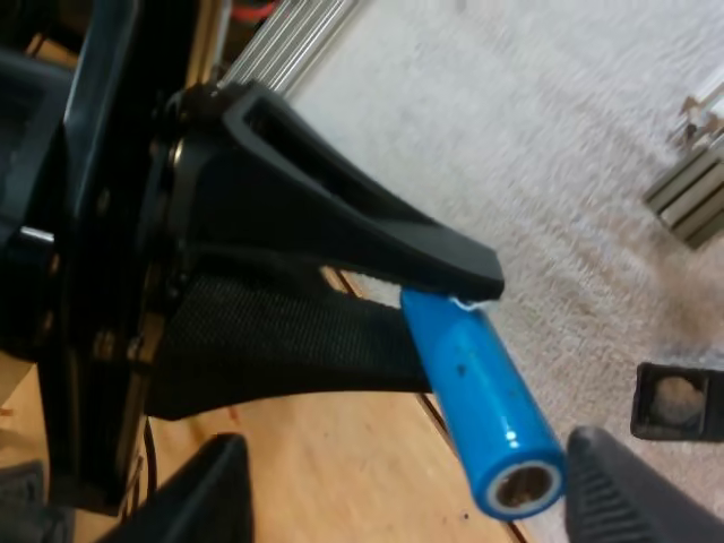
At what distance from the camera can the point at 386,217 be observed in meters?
0.168

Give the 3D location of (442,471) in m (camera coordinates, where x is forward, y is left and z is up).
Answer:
(0.429, -0.045, -0.117)

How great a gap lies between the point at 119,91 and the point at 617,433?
1.044 feet

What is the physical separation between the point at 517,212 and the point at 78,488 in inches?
12.90

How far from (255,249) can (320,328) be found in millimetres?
33

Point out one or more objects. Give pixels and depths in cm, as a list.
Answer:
- small black block [673, 402]: 35.5 cm

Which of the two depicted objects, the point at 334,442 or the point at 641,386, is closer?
the point at 641,386

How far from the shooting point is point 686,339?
36.1 centimetres

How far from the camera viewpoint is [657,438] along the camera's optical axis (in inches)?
13.66

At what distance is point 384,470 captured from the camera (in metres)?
0.455

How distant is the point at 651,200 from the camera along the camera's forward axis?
357 millimetres

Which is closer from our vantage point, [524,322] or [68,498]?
[68,498]

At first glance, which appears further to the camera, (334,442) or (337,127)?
(337,127)

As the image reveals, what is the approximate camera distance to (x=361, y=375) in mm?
170

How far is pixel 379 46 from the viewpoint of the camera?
1.835ft

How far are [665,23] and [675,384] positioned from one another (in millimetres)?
213

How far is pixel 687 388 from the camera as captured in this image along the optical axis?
35.2 cm

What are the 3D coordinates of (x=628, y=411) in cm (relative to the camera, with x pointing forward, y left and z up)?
(37.0, -13.7, -6.9)
